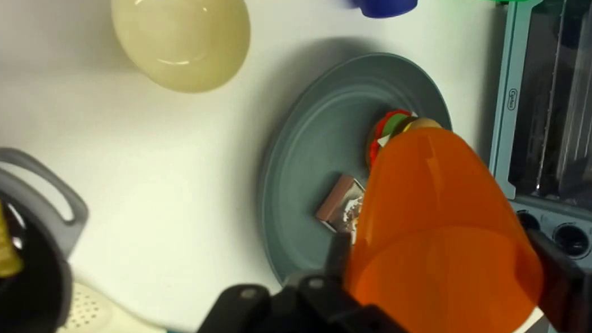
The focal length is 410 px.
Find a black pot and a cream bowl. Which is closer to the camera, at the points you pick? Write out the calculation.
Black pot: pixel (28, 310), depth ≈ 20.6 cm
Cream bowl: pixel (182, 39), depth ≈ 26.2 cm
Comparison: 20.6 < 26.2
Closer to the camera: black pot
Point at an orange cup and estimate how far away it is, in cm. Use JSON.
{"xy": [434, 192], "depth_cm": 16.0}
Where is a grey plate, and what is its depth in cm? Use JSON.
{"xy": [297, 163], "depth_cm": 35.6}
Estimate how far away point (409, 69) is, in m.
0.384
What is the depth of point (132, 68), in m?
0.263
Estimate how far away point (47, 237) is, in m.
0.180
